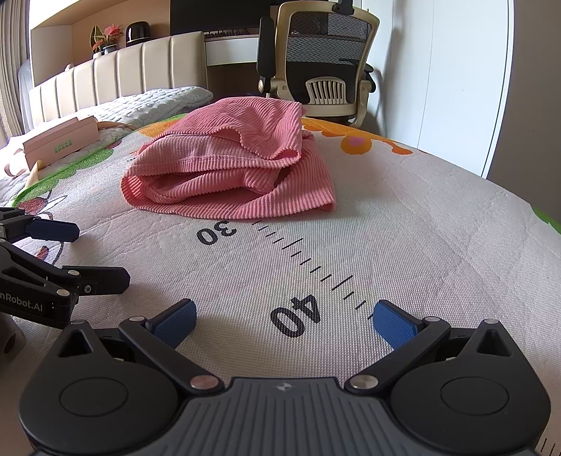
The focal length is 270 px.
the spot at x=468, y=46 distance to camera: 47.9 centimetres
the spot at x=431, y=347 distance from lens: 6.7 centimetres
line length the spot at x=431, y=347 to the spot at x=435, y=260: 14.0 centimetres
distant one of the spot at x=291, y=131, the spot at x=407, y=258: the spot at x=291, y=131
